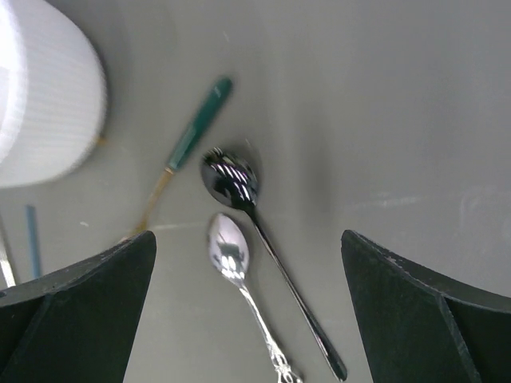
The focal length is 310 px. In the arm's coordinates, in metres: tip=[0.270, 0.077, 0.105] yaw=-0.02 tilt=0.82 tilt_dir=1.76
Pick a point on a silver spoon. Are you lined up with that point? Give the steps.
Silver spoon: pixel (229, 257)
Where the gripper would land if lowered straight down: (275, 210)
Error right in the picture ≈ -0.036 m
Error up in the picture ≈ -0.040 m
Picture right, in the arm's axes = (cos(yaw), sin(yaw)) = (cos(-0.02), sin(-0.02)) = (1.000, -0.020)
Picture up, in the arm's axes = (-sin(yaw), cos(yaw)) = (0.020, 1.000)
Move = error right · picture right + error up · picture up = -0.036 · (1.000, -0.020) + (-0.040) · (0.020, 1.000) = (-0.037, -0.039) m
Target = tip + move = (0.270, 0.077) + (-0.037, -0.039) = (0.233, 0.038) m
Length of the move = √((-0.037)² + (-0.039)²) = 0.054 m
Lined up (within 0.02 m)? 0.054 ≥ 0.02, so no
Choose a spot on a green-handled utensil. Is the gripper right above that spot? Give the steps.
Green-handled utensil: pixel (220, 91)
Where the gripper would land if lowered straight down: (275, 210)
Error right in the picture ≈ -0.042 m
Error up in the picture ≈ 0.090 m
Picture right, in the arm's axes = (cos(yaw), sin(yaw)) = (cos(-0.02), sin(-0.02)) = (1.000, -0.020)
Picture up, in the arm's axes = (-sin(yaw), cos(yaw)) = (0.020, 1.000)
Move = error right · picture right + error up · picture up = -0.042 · (1.000, -0.020) + 0.090 · (0.020, 1.000) = (-0.040, 0.091) m
Target = tip + move = (0.270, 0.077) + (-0.040, 0.091) = (0.230, 0.168) m
Length of the move = √((-0.040)² + 0.091²) = 0.099 m
Lined up (within 0.02 m)? 0.099 ≥ 0.02, so no
